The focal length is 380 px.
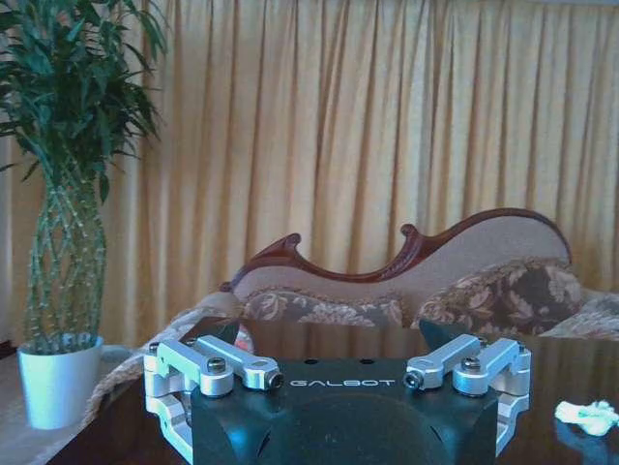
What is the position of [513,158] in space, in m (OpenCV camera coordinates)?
(1.271, -0.497, 2.395)

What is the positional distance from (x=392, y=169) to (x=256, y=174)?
0.839 m

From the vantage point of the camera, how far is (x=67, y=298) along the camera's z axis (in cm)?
174.2

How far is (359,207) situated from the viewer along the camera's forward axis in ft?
7.841

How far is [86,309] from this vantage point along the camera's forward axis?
181.5cm

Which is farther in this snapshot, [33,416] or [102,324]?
[102,324]

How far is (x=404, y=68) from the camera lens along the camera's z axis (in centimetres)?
232.8

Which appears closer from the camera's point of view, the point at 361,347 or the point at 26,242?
the point at 361,347

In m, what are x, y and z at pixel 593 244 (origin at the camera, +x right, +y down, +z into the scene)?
(1.791, 0.047, 2.405)

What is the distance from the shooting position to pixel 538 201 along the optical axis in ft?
7.859

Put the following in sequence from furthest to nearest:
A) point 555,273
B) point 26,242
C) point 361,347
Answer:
point 26,242 > point 555,273 > point 361,347

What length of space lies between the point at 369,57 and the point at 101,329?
7.835 feet

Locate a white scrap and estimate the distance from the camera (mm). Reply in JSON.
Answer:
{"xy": [587, 416], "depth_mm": 383}

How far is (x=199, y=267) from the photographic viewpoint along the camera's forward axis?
7.963 ft

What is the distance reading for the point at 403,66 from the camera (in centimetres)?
232.8

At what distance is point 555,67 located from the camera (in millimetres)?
2355

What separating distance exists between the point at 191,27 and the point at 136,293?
65.80 inches

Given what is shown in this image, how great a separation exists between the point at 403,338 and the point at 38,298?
174.0 cm
